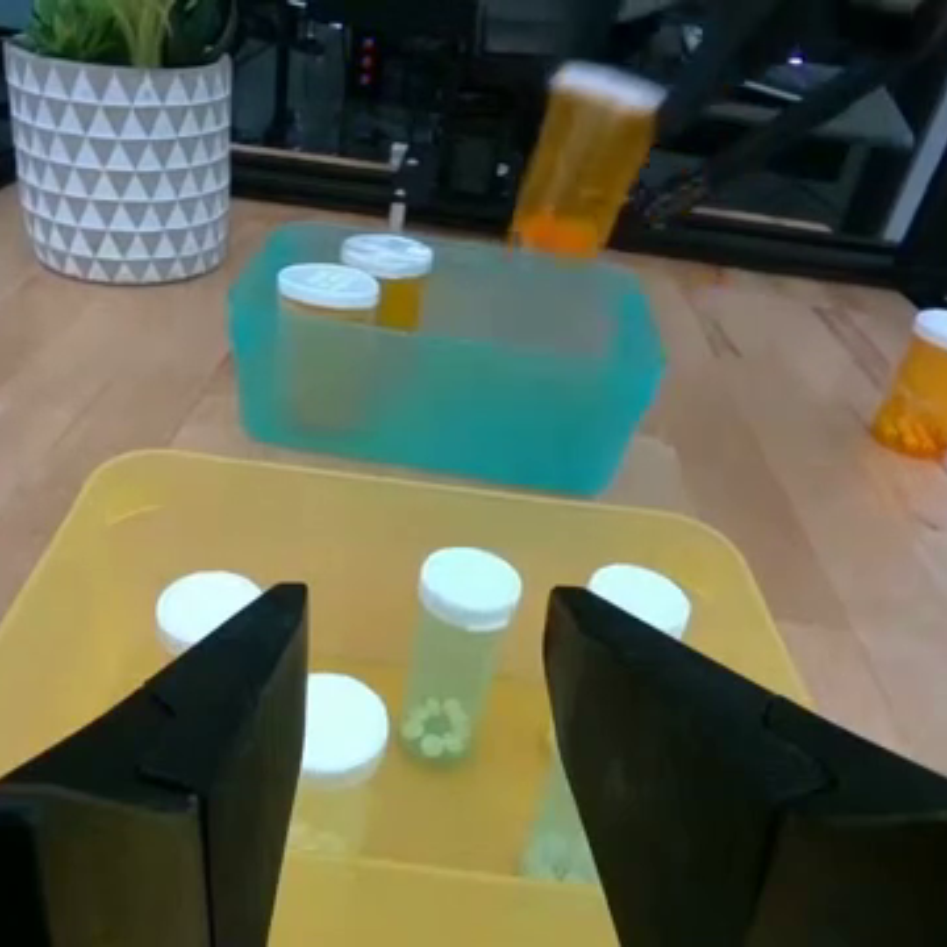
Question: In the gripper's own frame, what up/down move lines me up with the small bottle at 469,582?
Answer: Go 4.6 cm down.

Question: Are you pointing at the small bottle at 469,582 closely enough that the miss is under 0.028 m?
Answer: No

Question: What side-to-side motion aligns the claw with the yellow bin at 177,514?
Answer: 6.4 cm left, approximately.

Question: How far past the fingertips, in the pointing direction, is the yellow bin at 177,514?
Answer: About 14.7 cm.

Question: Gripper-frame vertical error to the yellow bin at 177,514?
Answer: Move 4.3 cm down.

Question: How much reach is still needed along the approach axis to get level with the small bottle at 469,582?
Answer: Looks like 10.7 cm.

